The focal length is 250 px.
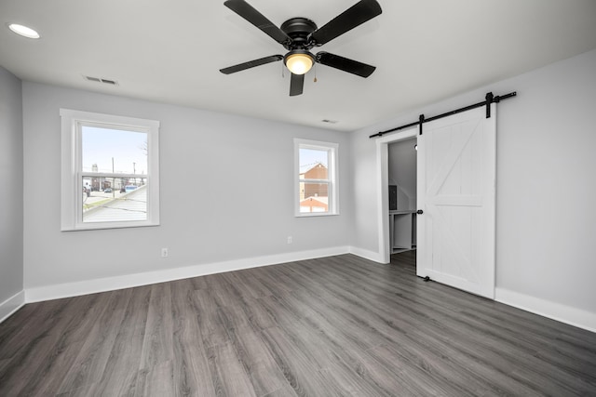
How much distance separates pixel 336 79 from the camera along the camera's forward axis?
292cm

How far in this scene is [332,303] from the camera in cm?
293

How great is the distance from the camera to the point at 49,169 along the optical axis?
3.05 meters

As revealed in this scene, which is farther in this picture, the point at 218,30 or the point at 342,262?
the point at 342,262

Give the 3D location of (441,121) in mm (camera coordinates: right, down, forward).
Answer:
(2052, -1102, 3547)

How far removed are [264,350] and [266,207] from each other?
273 cm

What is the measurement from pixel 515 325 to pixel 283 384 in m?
2.31

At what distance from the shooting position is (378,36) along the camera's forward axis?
2129mm

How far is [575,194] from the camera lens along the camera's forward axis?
2420 mm

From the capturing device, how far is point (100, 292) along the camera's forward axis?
10.7ft

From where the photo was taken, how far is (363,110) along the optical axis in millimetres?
4004

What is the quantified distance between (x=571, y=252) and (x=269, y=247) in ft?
12.7

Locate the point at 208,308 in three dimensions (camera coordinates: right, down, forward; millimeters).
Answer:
(-1017, 1244, 2814)

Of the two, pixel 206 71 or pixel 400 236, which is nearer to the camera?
pixel 206 71

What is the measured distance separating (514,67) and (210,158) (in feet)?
13.2

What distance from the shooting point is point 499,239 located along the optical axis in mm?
2984

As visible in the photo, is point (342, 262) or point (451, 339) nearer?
point (451, 339)

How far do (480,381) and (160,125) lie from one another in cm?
447

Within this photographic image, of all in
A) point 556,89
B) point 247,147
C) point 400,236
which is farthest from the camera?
point 400,236

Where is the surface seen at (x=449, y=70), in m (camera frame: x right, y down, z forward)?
(1.64, -1.40, 2.70)

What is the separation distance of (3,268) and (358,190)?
16.9 ft

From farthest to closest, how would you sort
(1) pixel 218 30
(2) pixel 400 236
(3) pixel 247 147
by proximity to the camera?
(2) pixel 400 236, (3) pixel 247 147, (1) pixel 218 30

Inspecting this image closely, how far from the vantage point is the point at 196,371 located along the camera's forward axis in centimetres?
180
